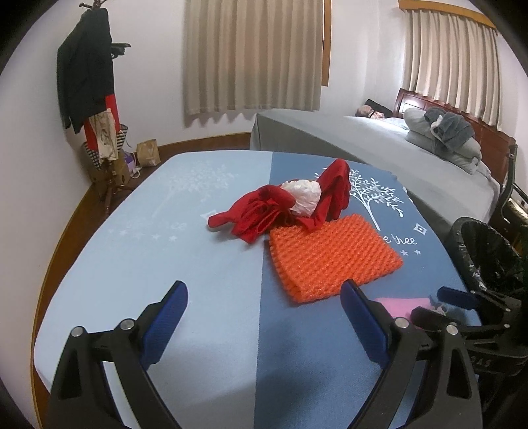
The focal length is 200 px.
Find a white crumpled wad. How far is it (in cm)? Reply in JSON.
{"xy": [305, 196], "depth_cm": 22.8}
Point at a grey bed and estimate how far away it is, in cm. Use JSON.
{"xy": [379, 148], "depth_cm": 82.9}
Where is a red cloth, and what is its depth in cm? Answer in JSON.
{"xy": [271, 208], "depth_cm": 23.1}
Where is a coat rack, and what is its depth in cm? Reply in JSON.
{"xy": [108, 189], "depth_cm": 110.5}
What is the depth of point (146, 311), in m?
0.076
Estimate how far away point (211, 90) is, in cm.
158.9
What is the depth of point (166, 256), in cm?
22.0
